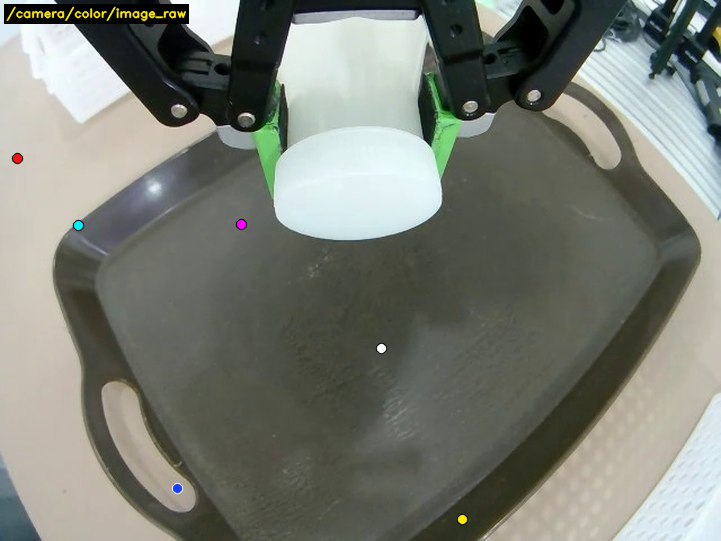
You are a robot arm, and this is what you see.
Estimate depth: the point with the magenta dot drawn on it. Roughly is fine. Approximately 25 cm.
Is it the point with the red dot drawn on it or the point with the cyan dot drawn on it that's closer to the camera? The point with the cyan dot drawn on it is in front.
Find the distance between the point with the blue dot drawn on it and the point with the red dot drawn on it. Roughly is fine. Approximately 33 cm.
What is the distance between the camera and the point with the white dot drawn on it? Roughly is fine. The camera is 23 cm from the point with the white dot drawn on it.
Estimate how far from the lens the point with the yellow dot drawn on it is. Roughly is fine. The point with the yellow dot drawn on it sits about 19 cm away.
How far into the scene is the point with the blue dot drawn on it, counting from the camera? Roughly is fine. Roughly 18 cm from the viewpoint.
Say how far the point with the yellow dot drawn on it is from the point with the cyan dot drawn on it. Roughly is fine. Roughly 29 cm in a straight line.
